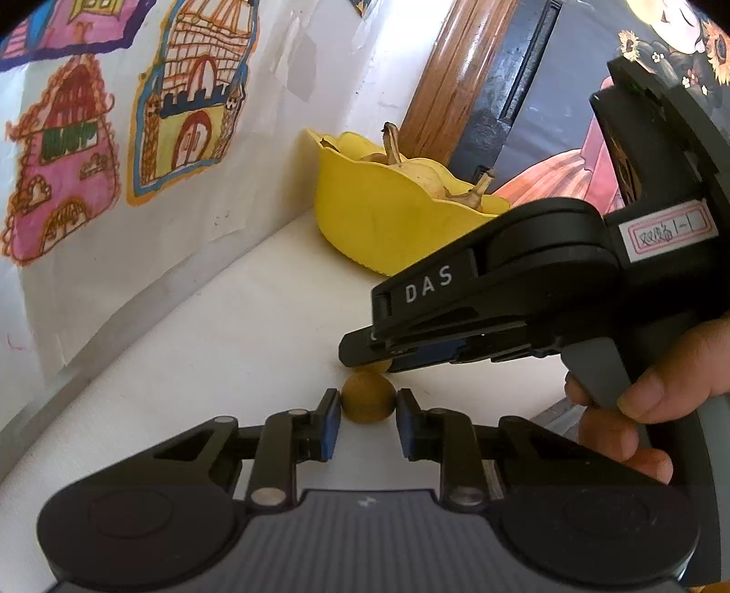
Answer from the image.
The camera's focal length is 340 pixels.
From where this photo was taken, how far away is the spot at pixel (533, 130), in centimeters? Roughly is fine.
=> 52
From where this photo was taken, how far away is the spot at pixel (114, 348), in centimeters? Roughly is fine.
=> 12
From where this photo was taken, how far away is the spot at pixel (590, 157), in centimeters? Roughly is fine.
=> 51
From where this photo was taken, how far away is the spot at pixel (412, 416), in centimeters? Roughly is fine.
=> 11
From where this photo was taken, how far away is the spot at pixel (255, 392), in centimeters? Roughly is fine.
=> 16
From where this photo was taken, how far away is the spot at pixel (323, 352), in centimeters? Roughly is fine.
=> 20
